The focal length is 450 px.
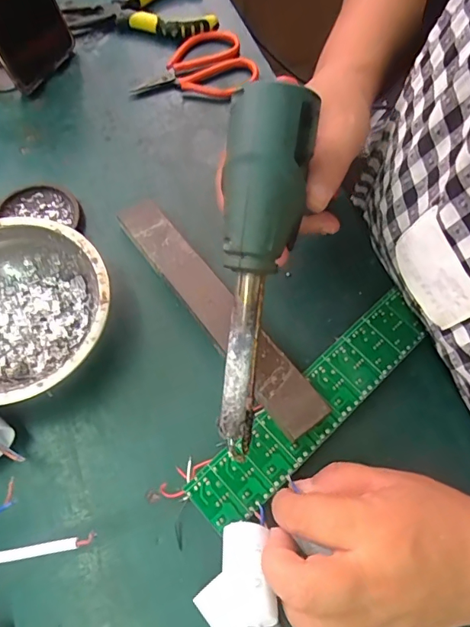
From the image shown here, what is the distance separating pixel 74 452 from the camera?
0.926 feet

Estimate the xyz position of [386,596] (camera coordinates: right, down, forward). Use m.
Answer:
(0.070, 0.130, 0.205)

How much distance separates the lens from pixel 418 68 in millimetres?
251

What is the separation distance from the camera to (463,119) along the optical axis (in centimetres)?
21.7

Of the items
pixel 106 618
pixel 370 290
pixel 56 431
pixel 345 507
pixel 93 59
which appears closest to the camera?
pixel 345 507

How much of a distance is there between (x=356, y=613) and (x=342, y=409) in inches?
4.44

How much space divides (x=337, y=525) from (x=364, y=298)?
0.558ft

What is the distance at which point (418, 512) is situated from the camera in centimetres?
22.2

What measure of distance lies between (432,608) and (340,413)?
0.109 m

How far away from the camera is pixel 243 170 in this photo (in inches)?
8.26

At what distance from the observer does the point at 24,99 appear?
391 mm

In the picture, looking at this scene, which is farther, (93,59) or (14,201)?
(93,59)

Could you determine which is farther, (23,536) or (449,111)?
(23,536)

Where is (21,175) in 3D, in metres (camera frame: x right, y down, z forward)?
(-0.172, -0.111, 0.358)

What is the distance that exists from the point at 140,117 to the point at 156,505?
0.317 meters

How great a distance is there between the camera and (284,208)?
8.31 inches

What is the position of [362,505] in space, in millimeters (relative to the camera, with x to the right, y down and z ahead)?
(63, 95, 220)

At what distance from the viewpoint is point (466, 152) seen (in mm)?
206

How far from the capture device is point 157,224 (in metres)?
0.333

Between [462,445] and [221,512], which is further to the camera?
[462,445]

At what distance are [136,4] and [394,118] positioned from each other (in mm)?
299

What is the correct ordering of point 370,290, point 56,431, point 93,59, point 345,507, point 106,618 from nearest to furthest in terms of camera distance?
point 345,507, point 106,618, point 56,431, point 370,290, point 93,59

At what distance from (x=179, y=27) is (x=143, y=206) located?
18.8 centimetres
